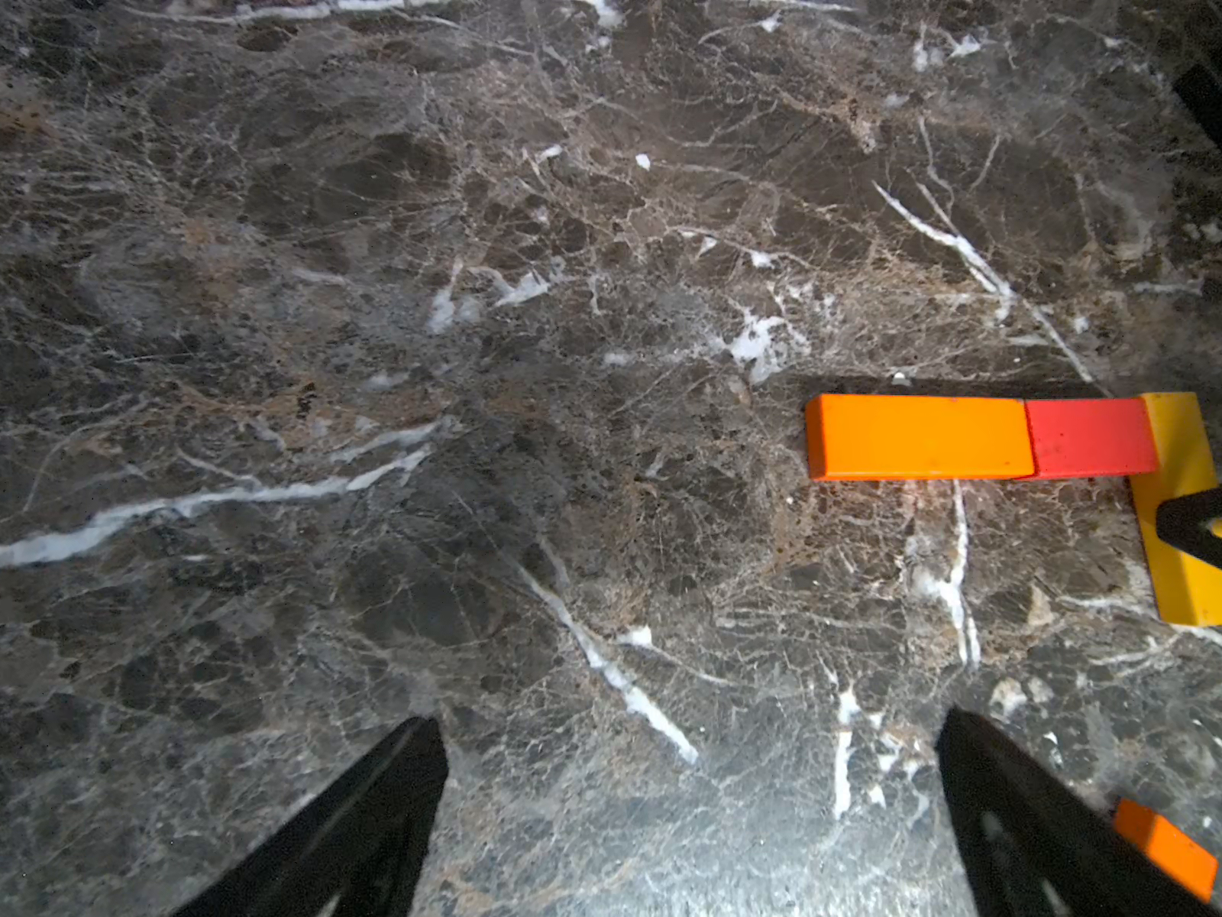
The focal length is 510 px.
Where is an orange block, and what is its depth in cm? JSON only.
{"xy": [877, 437], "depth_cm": 19.1}
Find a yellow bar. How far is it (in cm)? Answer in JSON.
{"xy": [1197, 594], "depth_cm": 20.4}
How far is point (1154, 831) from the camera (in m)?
0.183
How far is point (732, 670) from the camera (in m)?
0.179
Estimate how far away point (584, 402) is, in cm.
18.7
